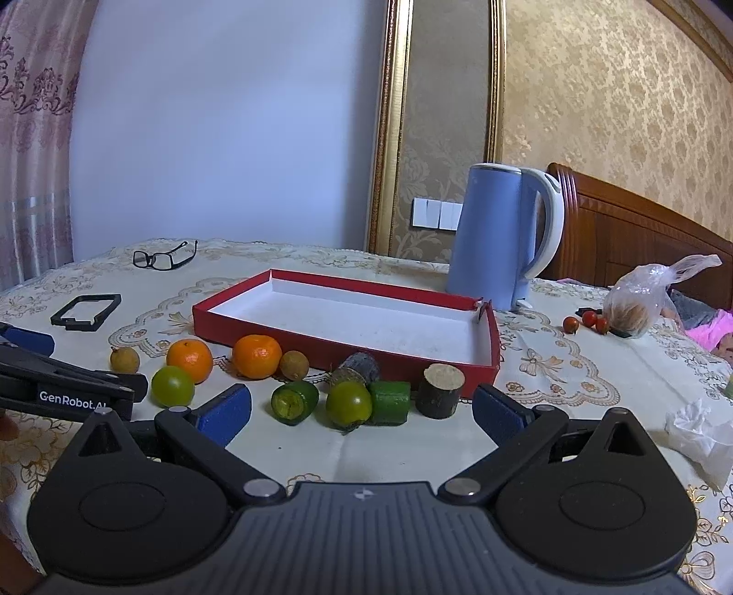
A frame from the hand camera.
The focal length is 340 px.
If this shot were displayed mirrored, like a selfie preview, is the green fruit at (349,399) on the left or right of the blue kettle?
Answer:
right
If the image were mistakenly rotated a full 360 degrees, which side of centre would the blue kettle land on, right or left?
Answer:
right
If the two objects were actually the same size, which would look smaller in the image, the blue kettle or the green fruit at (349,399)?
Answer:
the blue kettle
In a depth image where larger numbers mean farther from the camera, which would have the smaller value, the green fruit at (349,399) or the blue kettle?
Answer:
the green fruit
